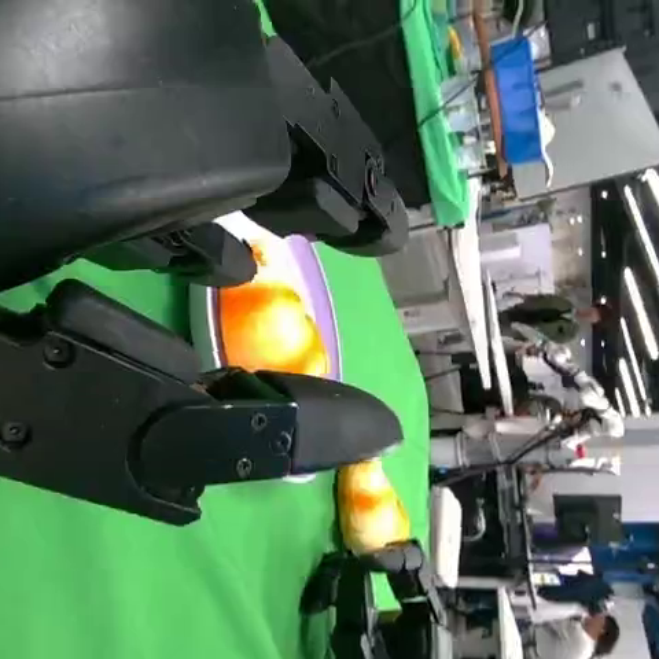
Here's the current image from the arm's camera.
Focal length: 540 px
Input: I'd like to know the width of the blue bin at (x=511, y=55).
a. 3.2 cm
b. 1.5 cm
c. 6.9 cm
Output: c
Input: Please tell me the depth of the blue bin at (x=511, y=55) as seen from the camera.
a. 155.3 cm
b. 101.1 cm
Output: b
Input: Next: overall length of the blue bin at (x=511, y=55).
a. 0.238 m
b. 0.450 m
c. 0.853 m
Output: a
